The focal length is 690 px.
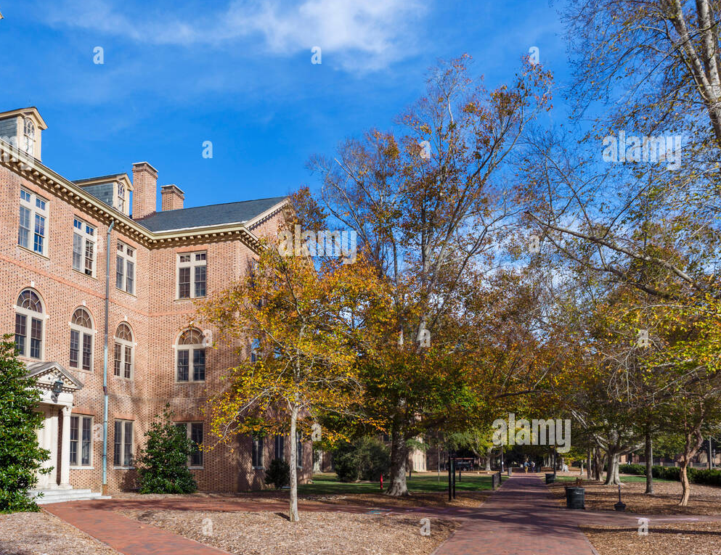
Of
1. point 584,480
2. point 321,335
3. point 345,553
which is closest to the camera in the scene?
point 345,553

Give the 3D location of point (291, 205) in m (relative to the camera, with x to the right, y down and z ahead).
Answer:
(-3.29, -3.42, 32.64)

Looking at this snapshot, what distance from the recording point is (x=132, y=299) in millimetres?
29507

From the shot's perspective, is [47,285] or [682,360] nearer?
[682,360]

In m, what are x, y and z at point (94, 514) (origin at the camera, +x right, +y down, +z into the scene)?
(-7.17, 6.37, 18.11)

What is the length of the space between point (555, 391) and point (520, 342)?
2691 mm

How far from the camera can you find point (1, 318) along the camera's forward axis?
21.2 m

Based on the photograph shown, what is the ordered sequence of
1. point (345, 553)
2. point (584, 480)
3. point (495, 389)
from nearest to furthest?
point (345, 553), point (495, 389), point (584, 480)

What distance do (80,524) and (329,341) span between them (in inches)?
293

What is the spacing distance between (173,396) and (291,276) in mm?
13925

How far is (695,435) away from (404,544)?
50.8 feet

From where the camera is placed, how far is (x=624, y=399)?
22731mm

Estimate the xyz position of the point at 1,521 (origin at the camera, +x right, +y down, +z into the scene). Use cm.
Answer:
(-812, 553, 1508)

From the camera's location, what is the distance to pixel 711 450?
70.0 metres

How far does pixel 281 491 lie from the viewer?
29.5m

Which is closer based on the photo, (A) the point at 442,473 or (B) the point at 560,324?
(B) the point at 560,324

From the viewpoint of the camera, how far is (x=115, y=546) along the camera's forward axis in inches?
504

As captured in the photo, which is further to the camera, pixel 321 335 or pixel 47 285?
pixel 47 285

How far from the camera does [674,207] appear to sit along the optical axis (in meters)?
15.2

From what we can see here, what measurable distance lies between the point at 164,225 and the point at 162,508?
54.4 feet

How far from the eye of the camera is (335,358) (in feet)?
56.8

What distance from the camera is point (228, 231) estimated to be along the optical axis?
29792 millimetres

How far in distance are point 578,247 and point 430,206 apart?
1062 centimetres
